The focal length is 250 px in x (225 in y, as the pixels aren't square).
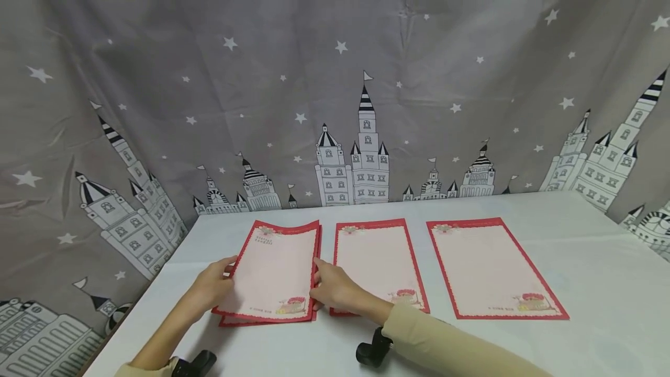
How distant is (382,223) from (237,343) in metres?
0.385

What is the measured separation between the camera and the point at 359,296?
1.178 feet

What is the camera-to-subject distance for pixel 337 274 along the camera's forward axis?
1.332 ft

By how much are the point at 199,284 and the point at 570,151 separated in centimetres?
82.0

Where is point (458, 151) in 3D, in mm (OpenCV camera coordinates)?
(260, -94, 585)

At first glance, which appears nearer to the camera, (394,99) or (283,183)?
(394,99)

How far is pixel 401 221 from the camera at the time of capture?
617mm

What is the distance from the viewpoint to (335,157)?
2.054 feet

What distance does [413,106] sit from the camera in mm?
526

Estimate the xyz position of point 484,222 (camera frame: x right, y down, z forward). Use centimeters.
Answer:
(32.0, 8.7, 58.2)

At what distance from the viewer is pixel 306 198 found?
702mm

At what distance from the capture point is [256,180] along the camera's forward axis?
656 mm

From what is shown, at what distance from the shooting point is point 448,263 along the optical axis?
0.502m

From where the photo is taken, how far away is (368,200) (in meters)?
0.699

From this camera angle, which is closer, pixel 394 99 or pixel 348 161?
pixel 394 99

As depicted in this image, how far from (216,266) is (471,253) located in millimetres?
479

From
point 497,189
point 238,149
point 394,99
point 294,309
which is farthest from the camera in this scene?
point 497,189

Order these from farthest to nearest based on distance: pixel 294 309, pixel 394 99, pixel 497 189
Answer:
pixel 497 189 > pixel 394 99 > pixel 294 309

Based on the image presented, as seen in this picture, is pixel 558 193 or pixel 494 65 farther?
pixel 558 193

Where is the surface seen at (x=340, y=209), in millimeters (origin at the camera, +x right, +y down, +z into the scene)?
(-14, 63, 691)

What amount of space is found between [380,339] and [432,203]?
420 mm

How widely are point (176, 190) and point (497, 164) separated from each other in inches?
32.00

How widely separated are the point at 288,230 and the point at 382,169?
11.26 inches
